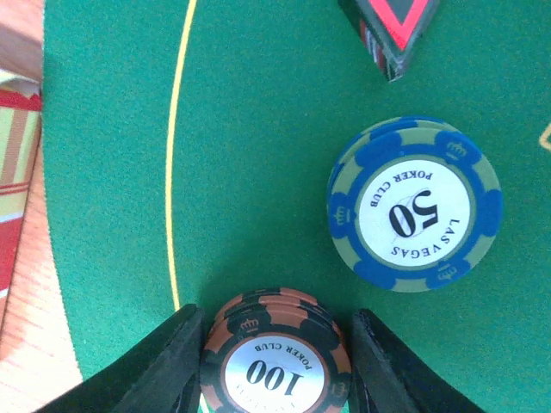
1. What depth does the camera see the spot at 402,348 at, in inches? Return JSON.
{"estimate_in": 2.6}
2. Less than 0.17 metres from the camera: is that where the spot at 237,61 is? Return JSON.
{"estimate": true}
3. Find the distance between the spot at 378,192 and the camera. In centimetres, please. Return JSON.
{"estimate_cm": 7.8}
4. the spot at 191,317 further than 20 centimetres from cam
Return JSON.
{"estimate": false}
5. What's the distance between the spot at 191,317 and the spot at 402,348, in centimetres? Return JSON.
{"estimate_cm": 4.7}
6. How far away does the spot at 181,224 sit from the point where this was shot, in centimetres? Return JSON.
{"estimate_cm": 9.4}
